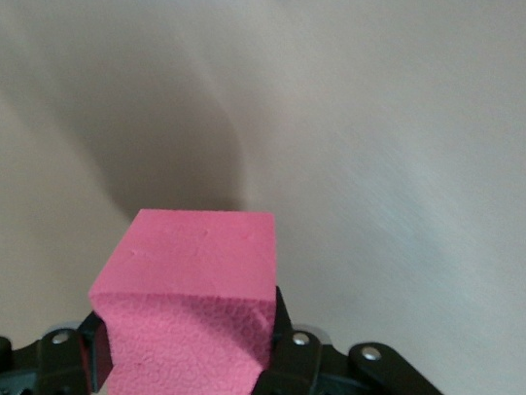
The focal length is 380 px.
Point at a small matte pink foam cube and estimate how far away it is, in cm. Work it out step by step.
Location: (182, 295)
Opposite edges: (92, 306), (274, 306)
Apparent span = 274 − 92 = 182 px
Real span ≈ 5.9 cm
Distance from the camera = focal length × real span / apparent span = 380 × 5.9 / 182 = 12.3 cm
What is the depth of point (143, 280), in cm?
12.4
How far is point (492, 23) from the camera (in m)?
0.168
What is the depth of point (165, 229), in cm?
15.5
